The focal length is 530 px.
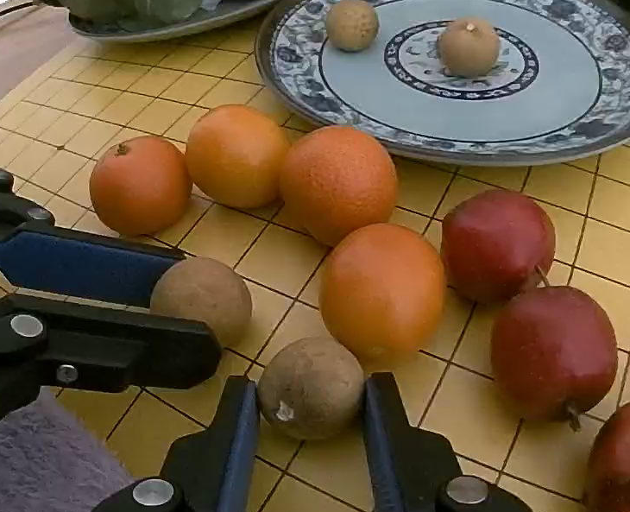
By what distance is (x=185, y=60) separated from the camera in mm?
250

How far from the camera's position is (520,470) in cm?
11.3

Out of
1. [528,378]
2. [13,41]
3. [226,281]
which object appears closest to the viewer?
[528,378]

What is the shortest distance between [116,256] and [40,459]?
0.061 m

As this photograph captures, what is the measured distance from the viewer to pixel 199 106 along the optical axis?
8.69 inches

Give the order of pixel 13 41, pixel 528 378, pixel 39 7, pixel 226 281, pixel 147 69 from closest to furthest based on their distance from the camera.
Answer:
1. pixel 528 378
2. pixel 226 281
3. pixel 147 69
4. pixel 13 41
5. pixel 39 7

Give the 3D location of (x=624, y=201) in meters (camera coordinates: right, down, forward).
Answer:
(0.105, -0.018, 0.158)

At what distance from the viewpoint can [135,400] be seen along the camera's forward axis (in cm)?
13.9

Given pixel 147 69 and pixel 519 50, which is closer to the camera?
pixel 519 50

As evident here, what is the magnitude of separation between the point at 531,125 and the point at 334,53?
0.092m

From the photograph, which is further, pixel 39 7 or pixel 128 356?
pixel 39 7

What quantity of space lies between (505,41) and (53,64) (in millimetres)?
255

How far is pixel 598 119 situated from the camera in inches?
6.78

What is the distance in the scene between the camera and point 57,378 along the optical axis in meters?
0.101

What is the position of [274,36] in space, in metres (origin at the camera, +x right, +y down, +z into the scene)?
(-0.018, -0.096, 0.218)

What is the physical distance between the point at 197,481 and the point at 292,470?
0.044m

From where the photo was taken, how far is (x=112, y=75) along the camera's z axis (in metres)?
0.254

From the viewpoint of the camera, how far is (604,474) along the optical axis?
8.9 centimetres

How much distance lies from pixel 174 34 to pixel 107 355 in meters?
0.188

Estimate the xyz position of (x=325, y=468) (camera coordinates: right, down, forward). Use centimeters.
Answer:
(0.3, 5.1, 12.1)

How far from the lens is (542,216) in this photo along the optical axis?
0.127 meters

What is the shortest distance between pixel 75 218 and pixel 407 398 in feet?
0.454
